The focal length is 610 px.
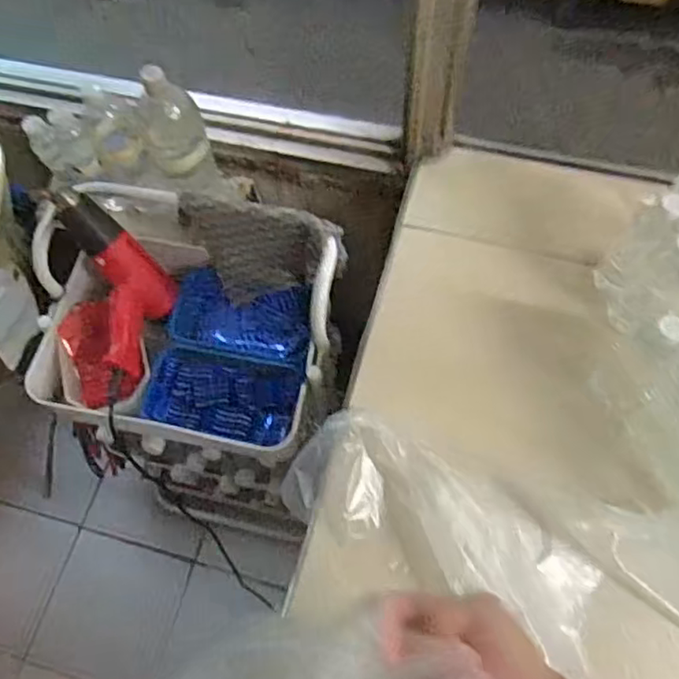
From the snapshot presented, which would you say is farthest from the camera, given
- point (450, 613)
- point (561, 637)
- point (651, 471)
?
point (651, 471)

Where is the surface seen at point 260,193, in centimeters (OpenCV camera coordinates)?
(-14.6, -26.9, 111.9)

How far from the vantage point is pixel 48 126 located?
913mm

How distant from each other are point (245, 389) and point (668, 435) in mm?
563

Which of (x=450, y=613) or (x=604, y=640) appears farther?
(x=604, y=640)

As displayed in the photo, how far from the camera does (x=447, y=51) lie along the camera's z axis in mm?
805

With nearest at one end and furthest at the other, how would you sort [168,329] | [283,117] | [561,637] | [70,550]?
[561,637] → [168,329] → [283,117] → [70,550]

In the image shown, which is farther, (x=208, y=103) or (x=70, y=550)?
(x=70, y=550)

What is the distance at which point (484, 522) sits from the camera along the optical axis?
669mm

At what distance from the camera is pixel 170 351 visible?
3.062 feet

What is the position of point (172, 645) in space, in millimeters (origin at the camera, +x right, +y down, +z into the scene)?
(-400, 735, 1461)

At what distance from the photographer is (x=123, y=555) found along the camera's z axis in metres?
1.516

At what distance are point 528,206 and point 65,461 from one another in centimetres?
124.7

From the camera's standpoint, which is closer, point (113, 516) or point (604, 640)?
point (604, 640)

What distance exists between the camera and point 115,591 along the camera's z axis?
149.6 cm

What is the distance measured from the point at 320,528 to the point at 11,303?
3.229 feet

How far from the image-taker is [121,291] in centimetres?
90.7

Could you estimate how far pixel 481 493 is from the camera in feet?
2.379

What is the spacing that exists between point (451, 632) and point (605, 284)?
59.6 centimetres

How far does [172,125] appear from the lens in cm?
85.2

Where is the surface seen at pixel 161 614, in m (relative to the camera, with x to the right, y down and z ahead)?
(-0.435, 0.671, 1.484)

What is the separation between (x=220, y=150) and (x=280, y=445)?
1.828 feet

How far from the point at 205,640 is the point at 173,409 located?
2.756 ft
